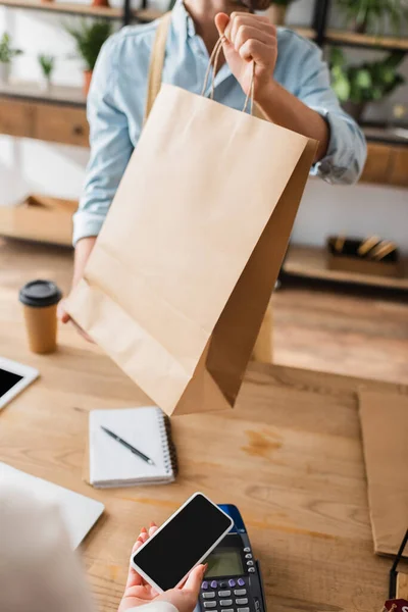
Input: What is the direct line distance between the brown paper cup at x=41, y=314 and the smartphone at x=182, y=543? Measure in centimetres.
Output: roughly 57.7 centimetres
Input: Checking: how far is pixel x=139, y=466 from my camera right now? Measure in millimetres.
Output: roughly 1503 millimetres
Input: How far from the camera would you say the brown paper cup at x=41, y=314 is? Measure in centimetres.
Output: roughly 170.6 centimetres
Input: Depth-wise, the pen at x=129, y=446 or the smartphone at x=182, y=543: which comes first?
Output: the smartphone
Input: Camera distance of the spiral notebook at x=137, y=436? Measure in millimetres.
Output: roughly 1567 millimetres
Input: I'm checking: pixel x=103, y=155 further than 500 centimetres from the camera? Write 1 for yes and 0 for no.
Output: 0
